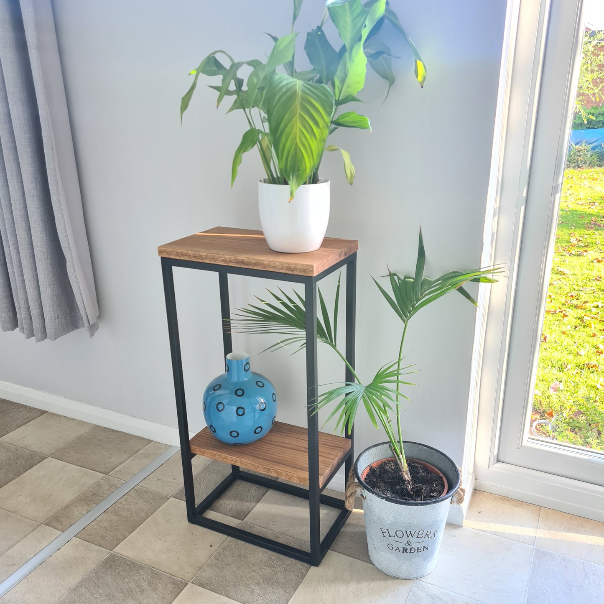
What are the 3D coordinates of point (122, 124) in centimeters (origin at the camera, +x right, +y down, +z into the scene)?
(-58, -57, 178)

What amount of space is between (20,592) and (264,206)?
46.8 inches

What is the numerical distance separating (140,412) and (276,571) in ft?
2.95

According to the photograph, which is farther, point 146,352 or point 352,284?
point 146,352

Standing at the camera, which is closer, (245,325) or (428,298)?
(428,298)

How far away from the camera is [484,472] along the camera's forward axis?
5.82ft

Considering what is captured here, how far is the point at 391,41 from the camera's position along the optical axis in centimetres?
134

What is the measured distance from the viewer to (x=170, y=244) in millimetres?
1422

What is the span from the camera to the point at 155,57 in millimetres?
1649

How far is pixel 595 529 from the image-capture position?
1617mm

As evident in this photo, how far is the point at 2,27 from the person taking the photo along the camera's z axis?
1666 millimetres

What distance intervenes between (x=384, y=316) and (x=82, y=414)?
1.38m

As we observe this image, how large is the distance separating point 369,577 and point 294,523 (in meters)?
0.29

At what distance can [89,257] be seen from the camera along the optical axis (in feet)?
6.49

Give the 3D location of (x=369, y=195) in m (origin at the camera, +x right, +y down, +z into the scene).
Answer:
(0.18, -0.29, 1.50)

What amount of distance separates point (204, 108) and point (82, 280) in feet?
2.47

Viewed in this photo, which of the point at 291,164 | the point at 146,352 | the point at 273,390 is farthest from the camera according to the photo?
the point at 146,352

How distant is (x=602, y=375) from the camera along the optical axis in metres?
1.58

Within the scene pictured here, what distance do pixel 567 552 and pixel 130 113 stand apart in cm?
183

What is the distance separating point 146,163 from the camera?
5.86ft

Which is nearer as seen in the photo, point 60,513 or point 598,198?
point 598,198

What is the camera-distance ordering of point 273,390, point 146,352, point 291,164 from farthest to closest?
point 146,352, point 273,390, point 291,164

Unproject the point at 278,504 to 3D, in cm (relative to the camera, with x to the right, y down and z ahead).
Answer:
(-7, 64, 175)
